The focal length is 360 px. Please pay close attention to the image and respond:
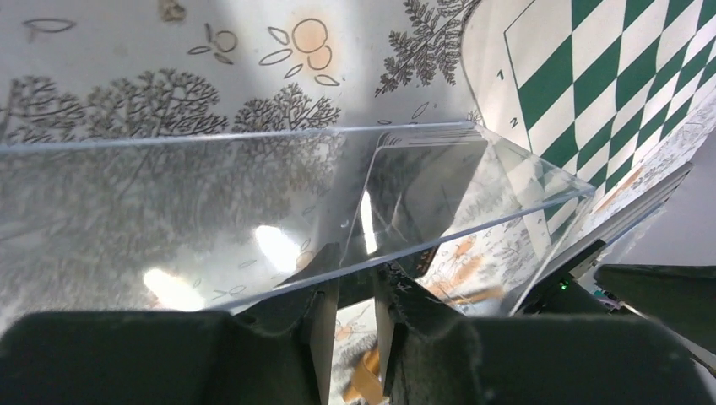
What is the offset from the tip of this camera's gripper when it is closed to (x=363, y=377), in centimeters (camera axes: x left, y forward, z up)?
(-0.5, 12.7, -11.2)

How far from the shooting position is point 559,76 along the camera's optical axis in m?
0.191

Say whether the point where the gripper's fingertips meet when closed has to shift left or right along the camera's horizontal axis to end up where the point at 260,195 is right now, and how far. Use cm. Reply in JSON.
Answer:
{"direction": "left", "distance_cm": 3.4}

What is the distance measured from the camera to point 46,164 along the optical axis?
8.9 cm

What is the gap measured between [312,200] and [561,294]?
41.6 centimetres

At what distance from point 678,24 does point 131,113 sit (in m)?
0.310

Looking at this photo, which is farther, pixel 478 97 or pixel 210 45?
pixel 478 97

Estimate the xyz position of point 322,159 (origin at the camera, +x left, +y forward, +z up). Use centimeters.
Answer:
(1.4, 13.7, 1.8)

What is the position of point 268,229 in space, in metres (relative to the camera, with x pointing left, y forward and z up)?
(0.036, 0.143, -0.009)

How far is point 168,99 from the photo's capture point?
0.313 ft

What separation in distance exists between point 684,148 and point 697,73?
190 millimetres

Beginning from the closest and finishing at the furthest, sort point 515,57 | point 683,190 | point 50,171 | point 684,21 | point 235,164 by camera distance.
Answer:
point 50,171 < point 235,164 < point 515,57 < point 684,21 < point 683,190

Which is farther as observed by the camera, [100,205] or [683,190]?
[683,190]

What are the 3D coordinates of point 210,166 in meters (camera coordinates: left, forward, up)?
(0.047, 0.113, 0.012)

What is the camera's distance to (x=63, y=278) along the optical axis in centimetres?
10.8

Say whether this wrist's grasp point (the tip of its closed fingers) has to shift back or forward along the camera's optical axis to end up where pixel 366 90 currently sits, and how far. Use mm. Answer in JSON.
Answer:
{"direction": "back", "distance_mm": 20}

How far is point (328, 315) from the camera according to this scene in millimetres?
104

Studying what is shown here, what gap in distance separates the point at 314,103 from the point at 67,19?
0.213 ft

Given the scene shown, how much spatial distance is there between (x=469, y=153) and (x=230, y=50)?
0.112 meters

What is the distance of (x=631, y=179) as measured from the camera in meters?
0.395

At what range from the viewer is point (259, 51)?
0.332 feet

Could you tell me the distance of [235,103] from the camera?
10.6cm

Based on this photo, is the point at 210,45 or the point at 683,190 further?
the point at 683,190

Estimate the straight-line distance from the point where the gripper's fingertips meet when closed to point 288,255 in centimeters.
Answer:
3.0

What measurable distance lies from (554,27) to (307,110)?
0.125m

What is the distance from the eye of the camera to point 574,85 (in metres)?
0.205

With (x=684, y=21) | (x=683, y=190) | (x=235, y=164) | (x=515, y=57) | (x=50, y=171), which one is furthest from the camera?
(x=683, y=190)
